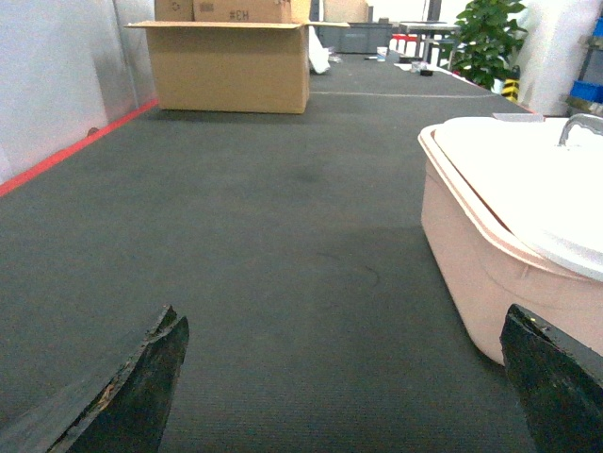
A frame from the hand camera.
<question>Estimate the distance from the camera to the surface at column 325, row 373.</question>
<answer>34.7 cm.</answer>
<question>Compare the surface at column 229, row 346 with the surface at column 327, row 246: which one is closer to the camera?</question>
<answer>The surface at column 229, row 346.</answer>
<question>I need to know: is the surface at column 151, row 36 nearer the camera than the surface at column 203, row 332 is? (yes/no)</question>
<answer>No.</answer>
<question>What is the distance between the camera and the surface at column 91, row 33?</question>
<answer>99.4 cm.</answer>
<question>Camera-to-surface at column 209, row 376 range?</question>
<answer>34.2 cm.</answer>
<question>Quick check: how far is the surface at column 229, row 346 from the surface at column 325, row 373?</question>
<answer>9.7 cm.</answer>
